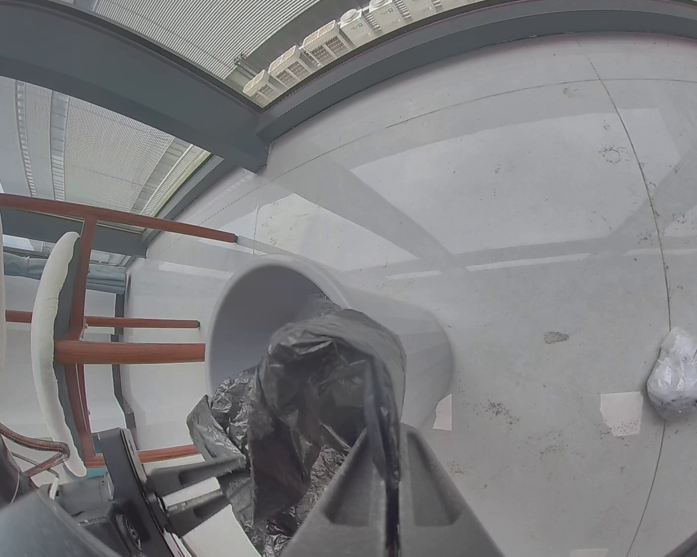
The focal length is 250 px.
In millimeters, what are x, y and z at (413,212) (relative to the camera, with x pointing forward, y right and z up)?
(400, 102, 108)

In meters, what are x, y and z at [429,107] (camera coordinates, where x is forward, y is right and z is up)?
(0.409, 0.137, 0.320)

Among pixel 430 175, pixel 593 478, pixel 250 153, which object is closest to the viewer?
pixel 593 478

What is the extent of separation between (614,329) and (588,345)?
4.1 cm

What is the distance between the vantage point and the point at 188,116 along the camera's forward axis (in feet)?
1.671

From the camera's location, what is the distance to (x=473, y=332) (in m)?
0.316

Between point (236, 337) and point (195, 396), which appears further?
point (195, 396)

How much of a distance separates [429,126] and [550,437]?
1.723 ft

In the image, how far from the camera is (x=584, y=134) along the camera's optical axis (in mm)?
245

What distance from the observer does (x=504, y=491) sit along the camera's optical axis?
0.245 meters

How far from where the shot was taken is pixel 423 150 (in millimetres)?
404

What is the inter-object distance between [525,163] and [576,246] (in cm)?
14.1

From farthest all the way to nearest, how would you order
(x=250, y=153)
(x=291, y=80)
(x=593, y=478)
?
(x=250, y=153) > (x=291, y=80) > (x=593, y=478)

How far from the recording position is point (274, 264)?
204 millimetres

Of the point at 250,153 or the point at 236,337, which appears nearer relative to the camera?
the point at 236,337

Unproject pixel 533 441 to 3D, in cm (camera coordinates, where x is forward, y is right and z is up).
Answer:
(24.0, 23.7, -21.6)

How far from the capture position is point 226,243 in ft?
2.514

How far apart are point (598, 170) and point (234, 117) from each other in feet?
2.622

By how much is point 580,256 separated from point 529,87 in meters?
0.300

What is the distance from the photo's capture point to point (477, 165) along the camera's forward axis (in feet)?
1.128

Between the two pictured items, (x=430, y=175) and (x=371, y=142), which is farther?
(x=371, y=142)

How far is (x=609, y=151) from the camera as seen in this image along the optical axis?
0.727 feet

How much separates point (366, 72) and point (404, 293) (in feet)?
1.552
